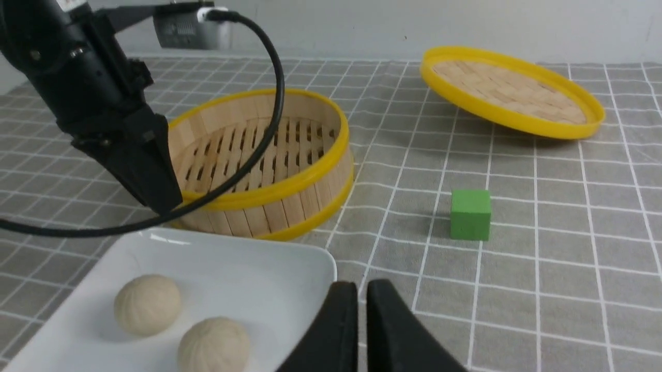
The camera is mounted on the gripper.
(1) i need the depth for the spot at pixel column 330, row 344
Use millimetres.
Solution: 84 millimetres or so.
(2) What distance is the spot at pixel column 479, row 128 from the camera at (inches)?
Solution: I'd estimate 24.0 inches.
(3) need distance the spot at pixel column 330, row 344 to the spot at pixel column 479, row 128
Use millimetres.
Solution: Around 566 millimetres.
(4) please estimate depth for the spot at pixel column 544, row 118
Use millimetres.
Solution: The camera is 544 millimetres from the spot at pixel column 544, row 118.
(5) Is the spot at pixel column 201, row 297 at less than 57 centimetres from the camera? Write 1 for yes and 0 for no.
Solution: 1
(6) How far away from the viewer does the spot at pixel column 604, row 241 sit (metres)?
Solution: 0.434 metres from the camera.
